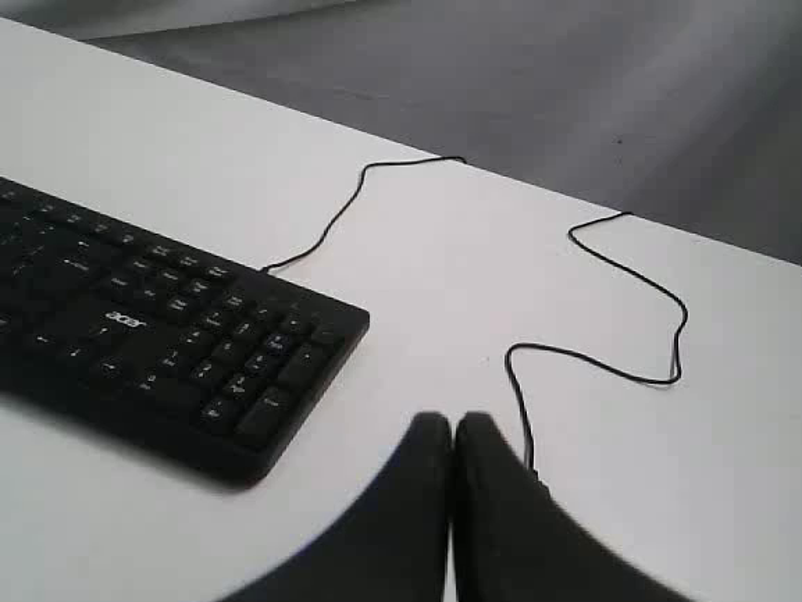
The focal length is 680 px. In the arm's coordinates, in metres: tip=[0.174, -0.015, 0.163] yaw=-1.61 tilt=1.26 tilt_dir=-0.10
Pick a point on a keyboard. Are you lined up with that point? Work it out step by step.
Keyboard: pixel (186, 353)
Going straight down, the gripper lands: below the image
Error right in the image: about -0.102 m
Error up in the image: about 0.193 m
Image right, in the arm's axes = (cos(yaw), sin(yaw)) = (cos(-1.61), sin(-1.61)) = (-0.039, -0.999)
Image up, in the arm's axes = (-sin(yaw), cos(yaw)) = (0.999, -0.039)
Move = error right * image right + error up * image up = -0.102 * (-0.039, -0.999) + 0.193 * (0.999, -0.039) = (0.197, 0.094) m
New position = tip + move = (0.174, -0.015) + (0.197, 0.094) = (0.371, 0.079) m
Distance to move = sqrt(0.197^2 + 0.094^2) = 0.218 m
Lined up (within 0.02 m)? 0.218 >= 0.02, so no
